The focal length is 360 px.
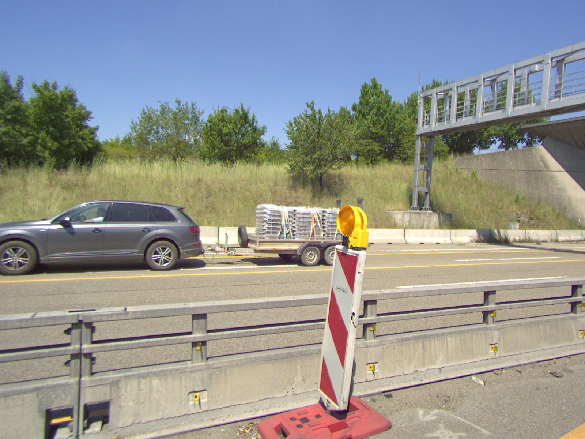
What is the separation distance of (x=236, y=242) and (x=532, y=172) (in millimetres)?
33951

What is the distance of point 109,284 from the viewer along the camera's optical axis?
712 cm

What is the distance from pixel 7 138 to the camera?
63.9 feet

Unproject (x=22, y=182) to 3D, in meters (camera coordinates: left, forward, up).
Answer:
(13.47, 18.50, 1.77)

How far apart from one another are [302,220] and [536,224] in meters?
27.2

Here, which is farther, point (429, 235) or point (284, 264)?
point (429, 235)

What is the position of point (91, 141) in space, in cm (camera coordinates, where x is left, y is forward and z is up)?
(1997, 3663, 747)

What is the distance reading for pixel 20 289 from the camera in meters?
6.43

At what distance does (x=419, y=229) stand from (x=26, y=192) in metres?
20.7

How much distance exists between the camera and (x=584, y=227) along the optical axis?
1100 inches

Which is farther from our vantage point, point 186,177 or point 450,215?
point 450,215

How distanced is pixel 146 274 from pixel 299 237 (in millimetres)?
4466

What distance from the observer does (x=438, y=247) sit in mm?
17526

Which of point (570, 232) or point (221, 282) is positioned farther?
point (570, 232)

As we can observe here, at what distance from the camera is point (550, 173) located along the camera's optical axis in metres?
32.9

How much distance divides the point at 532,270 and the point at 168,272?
10383 millimetres

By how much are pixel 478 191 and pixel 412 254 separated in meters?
21.3

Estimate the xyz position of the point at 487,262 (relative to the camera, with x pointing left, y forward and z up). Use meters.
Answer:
(-6.64, 12.00, -1.41)

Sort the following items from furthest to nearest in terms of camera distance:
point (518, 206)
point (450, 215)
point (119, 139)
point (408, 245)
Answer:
point (119, 139)
point (518, 206)
point (450, 215)
point (408, 245)

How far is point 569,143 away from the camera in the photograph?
33.5m

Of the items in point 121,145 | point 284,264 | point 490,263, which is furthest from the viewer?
point 121,145

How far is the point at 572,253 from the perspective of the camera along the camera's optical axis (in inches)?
637

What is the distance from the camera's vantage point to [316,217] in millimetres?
11463
